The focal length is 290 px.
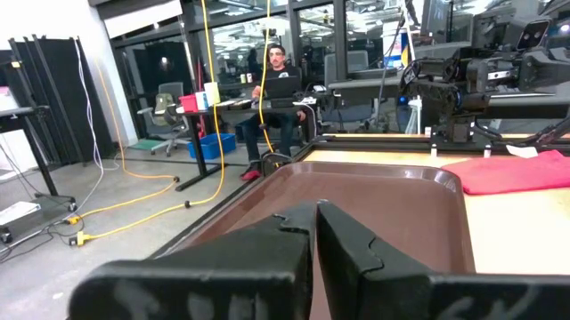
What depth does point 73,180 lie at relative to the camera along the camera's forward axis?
361.8cm

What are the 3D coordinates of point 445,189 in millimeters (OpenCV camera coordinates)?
(275, 47, 499)

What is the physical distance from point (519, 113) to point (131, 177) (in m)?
3.725

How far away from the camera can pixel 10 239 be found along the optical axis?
2.279 meters

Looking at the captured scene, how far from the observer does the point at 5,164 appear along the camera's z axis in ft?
11.494

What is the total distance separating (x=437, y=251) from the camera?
0.358m

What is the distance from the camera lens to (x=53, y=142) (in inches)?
159.37

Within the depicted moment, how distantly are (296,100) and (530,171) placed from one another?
1750 millimetres

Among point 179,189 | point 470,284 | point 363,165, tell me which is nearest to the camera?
point 470,284

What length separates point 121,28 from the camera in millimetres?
4405

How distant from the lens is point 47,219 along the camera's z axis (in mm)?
2539

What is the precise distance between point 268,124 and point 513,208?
2.114 meters

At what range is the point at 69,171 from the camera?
4.022 metres

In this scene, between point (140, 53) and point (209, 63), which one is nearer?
point (209, 63)

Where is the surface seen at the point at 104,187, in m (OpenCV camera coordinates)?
(-2.085, 0.276, 3.261)

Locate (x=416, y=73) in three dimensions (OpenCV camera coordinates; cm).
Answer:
(35.0, -24.4, 78.0)

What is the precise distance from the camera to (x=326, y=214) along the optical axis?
9.1 cm

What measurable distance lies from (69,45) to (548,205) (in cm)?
524.0

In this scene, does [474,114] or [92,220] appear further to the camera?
[92,220]

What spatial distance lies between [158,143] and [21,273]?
9.355 feet

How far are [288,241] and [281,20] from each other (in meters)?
3.948

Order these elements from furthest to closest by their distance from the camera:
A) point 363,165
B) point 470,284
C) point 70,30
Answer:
point 70,30, point 363,165, point 470,284
